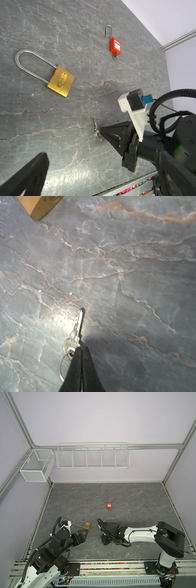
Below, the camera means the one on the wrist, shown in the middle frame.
How far away does the small key at (78, 326) sit from the point where this was shot? 0.10 m
how far the small key at (78, 326) from the spot at (114, 209) 0.10 m
How far off is the worktop at (160, 281) from whoever took this picture? 0.09 m
Compute the depth of the spot at (114, 209) in camera coordinates. 0.10 m
How far back from the lens is the spot at (154, 334)? 0.09 m
What's the depth of the spot at (68, 254) in this frame? 0.10 m
Is the spot at (56, 220) at less than 0.06 m from the camera? (Y/N) N
